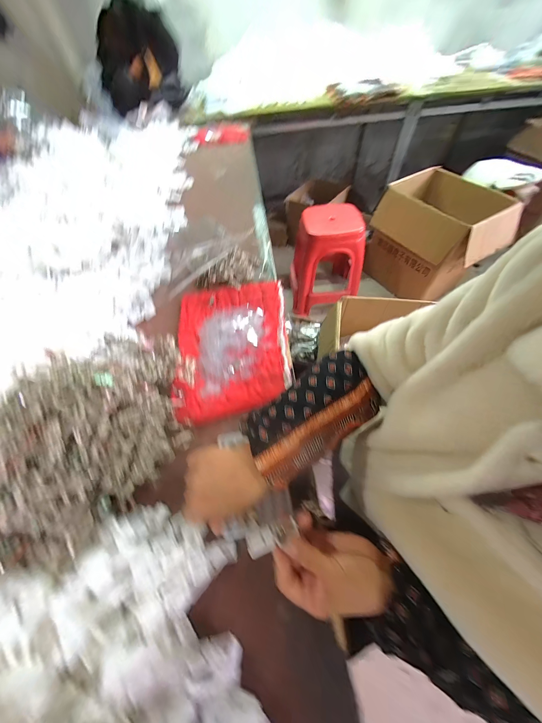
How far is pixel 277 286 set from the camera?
553mm

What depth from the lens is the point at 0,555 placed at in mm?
235

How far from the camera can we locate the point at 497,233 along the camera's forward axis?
3.445 ft

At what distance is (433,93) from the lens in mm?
1244

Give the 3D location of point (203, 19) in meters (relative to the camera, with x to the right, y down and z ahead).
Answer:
(-0.381, -1.930, 1.322)

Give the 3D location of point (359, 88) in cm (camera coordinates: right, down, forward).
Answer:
(47.3, -145.4, 124.9)

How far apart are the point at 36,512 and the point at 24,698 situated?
0.14 m

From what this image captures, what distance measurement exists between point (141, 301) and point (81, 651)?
0.53m

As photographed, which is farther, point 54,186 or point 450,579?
point 54,186

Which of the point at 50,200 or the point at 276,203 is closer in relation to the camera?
the point at 50,200

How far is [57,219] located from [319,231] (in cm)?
96.4

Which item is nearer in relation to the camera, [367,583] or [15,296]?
[367,583]

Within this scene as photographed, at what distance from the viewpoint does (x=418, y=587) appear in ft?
0.75

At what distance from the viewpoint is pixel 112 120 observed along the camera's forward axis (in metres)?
0.99

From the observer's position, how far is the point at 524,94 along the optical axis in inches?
54.99

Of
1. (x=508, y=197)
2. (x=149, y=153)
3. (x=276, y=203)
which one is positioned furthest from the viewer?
(x=276, y=203)

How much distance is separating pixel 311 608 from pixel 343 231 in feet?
4.06

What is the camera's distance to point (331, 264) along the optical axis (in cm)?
156.8

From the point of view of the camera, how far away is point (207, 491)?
10.21 inches

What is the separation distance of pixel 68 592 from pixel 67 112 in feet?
7.22

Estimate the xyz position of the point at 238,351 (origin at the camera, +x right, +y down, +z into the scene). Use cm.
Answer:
(-6.3, -1.9, 44.9)

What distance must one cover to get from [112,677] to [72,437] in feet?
0.75

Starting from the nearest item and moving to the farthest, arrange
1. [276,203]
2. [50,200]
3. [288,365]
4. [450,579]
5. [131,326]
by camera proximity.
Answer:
[450,579]
[288,365]
[131,326]
[50,200]
[276,203]
